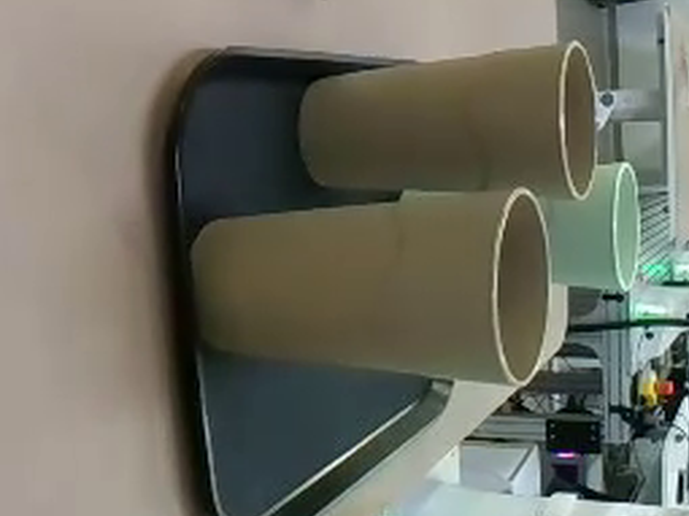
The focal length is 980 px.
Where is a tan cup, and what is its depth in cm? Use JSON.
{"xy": [498, 120], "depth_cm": 48.3}
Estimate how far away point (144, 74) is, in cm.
41.2
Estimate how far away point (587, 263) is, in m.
0.602
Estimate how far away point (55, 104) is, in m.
0.359
